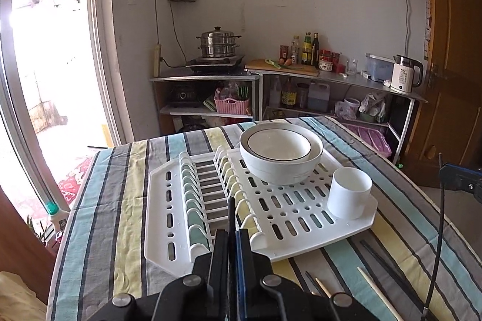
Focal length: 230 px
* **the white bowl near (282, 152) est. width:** 15 cm
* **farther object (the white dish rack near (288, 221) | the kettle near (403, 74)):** The kettle
